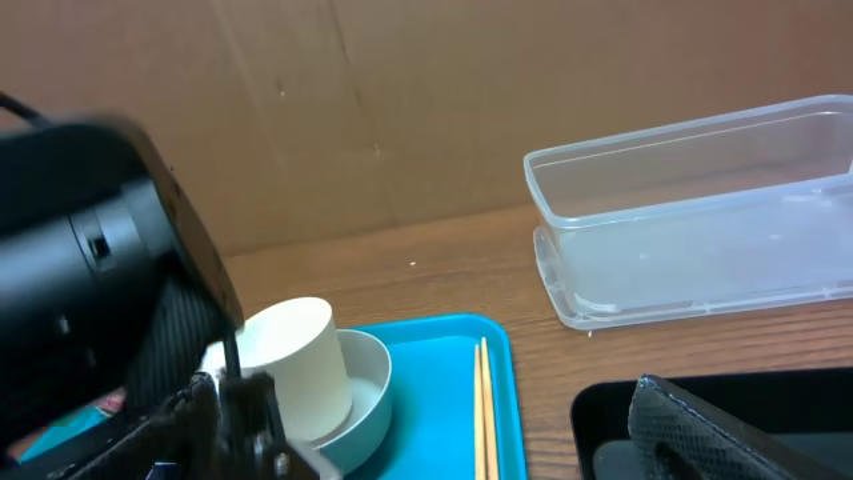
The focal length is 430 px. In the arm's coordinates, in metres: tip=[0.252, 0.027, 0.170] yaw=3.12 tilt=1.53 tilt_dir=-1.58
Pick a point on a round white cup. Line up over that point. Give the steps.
Round white cup: pixel (288, 344)
Spot straight below the gripper: below the image
Offset right in the image: about -0.114 m
Offset up in the image: about 0.156 m
Image right, in the arm's axes = (cos(yaw), sin(yaw)) = (cos(3.12), sin(3.12)) = (-1.000, 0.022)
Image up, in the arm's axes = (-sin(yaw), cos(yaw)) = (-0.022, -1.000)
Move = offset right * image right + offset up * image up = -0.114 * (-1.000, 0.022) + 0.156 * (-0.022, -1.000) = (0.111, -0.159) m
Goal = tip + move = (0.252, 0.027) + (0.111, -0.159) = (0.363, -0.132) m
Distance to move = sqrt(0.111^2 + (-0.159)^2) = 0.194 m
Lined up already (within 0.02 m)? 0.194 >= 0.02, so no
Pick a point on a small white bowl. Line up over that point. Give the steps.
Small white bowl: pixel (348, 448)
Spot straight below the gripper: below the image
Offset right in the image: about -0.083 m
Offset up in the image: about 0.114 m
Image right, in the arm's axes = (cos(yaw), sin(yaw)) = (cos(3.12), sin(3.12)) = (-1.000, 0.022)
Image up, in the arm's axes = (-sin(yaw), cos(yaw)) = (-0.022, -1.000)
Move = offset right * image right + offset up * image up = -0.083 * (-1.000, 0.022) + 0.114 * (-0.022, -1.000) = (0.080, -0.116) m
Goal = tip + move = (0.252, 0.027) + (0.080, -0.116) = (0.332, -0.089) m
Distance to move = sqrt(0.080^2 + (-0.116)^2) = 0.141 m
Lined up already (within 0.02 m)? 0.141 >= 0.02, so no
